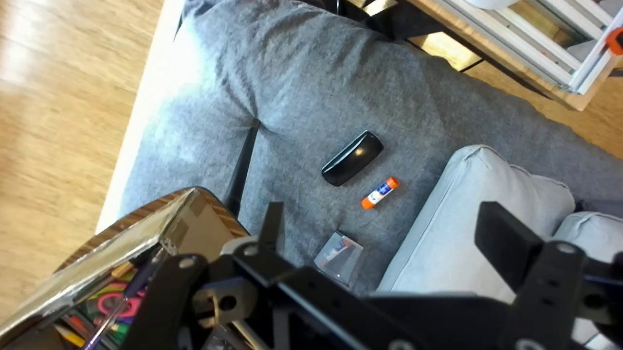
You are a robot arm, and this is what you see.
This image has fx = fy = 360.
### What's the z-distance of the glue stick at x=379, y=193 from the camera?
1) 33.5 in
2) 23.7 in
1) 33.5 in

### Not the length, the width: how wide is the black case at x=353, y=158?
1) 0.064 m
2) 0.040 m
1) 0.064 m

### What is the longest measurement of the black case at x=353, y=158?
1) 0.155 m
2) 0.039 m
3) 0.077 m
1) 0.155 m

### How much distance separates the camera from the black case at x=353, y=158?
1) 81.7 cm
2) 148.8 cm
1) 81.7 cm

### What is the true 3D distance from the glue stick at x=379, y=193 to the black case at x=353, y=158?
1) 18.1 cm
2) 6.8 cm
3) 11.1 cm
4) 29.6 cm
3) 11.1 cm

